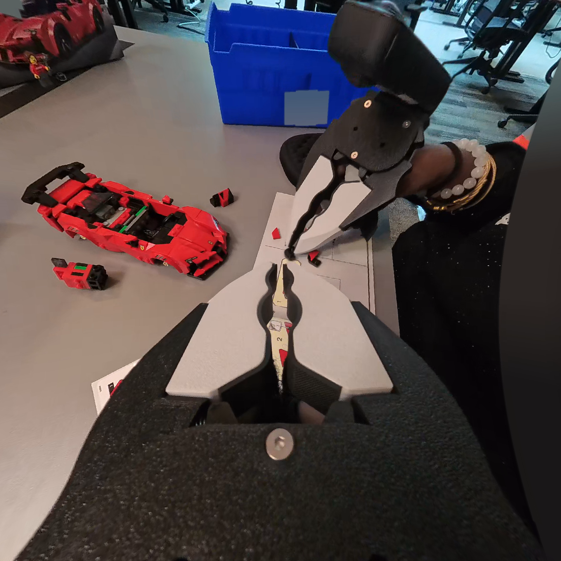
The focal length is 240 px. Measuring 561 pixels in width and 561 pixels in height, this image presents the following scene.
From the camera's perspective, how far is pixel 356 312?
9.1 centimetres

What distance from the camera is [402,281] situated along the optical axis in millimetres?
263

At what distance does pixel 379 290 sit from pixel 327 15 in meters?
0.525

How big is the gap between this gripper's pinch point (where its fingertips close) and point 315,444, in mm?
104

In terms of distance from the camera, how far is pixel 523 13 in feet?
8.499

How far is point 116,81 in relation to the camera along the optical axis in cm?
43.8

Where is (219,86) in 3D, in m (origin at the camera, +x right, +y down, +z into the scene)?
(-0.088, -0.281, 0.340)

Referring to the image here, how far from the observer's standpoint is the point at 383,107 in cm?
19.3

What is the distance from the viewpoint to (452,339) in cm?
21.2

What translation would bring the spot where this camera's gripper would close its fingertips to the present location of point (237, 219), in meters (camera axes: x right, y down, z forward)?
(-0.050, -0.064, 0.135)

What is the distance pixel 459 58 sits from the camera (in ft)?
9.963

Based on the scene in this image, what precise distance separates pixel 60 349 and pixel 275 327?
169 mm

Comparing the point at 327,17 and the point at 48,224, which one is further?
the point at 327,17

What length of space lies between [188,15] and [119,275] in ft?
14.846

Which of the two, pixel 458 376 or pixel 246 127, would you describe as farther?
pixel 246 127

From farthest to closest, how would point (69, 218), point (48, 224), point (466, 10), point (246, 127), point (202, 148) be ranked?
1. point (466, 10)
2. point (246, 127)
3. point (202, 148)
4. point (48, 224)
5. point (69, 218)

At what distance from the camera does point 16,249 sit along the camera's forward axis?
227 mm

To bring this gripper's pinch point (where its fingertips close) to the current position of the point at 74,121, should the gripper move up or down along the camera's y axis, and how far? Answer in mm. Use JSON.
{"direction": "up", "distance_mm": 231}

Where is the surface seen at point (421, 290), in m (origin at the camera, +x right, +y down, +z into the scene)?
(0.148, 0.011, 0.248)

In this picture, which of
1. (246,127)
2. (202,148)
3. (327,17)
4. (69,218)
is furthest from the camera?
(327,17)

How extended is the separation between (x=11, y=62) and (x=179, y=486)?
65.1 centimetres

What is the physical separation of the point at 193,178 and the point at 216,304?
274 mm

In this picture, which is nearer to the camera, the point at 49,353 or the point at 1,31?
the point at 49,353

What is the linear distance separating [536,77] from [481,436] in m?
5.055

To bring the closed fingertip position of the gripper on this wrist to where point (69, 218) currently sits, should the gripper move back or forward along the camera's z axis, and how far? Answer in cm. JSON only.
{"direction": "forward", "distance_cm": 7.1}

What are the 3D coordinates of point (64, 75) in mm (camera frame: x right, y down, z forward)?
(-379, -361, 413)

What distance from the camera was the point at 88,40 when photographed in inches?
17.11
